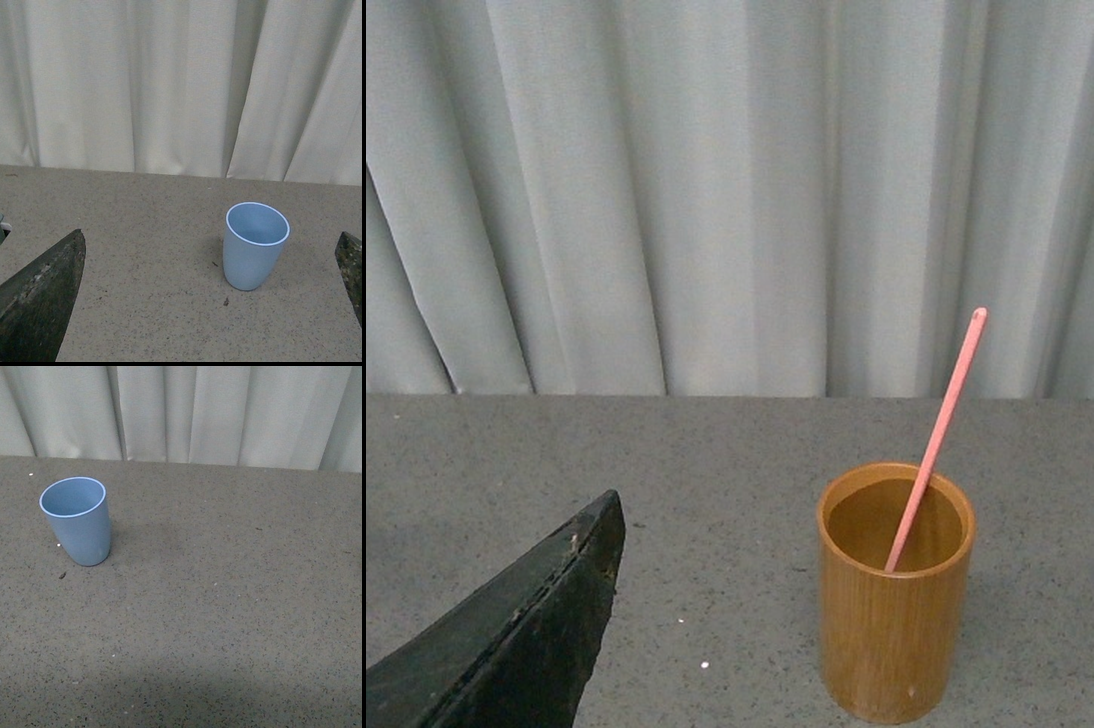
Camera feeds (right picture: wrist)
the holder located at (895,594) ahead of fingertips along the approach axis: 0.117 metres
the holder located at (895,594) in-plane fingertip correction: Right: 0.032 metres, then down: 0.162 metres
